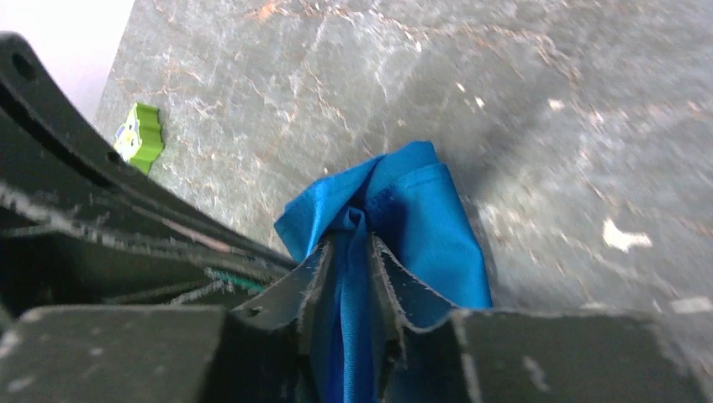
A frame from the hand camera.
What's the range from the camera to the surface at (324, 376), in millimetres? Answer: Around 89 millimetres.
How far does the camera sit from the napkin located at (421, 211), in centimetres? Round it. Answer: 13 centimetres, roughly.
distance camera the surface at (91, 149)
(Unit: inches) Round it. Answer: The depth is 4 inches.
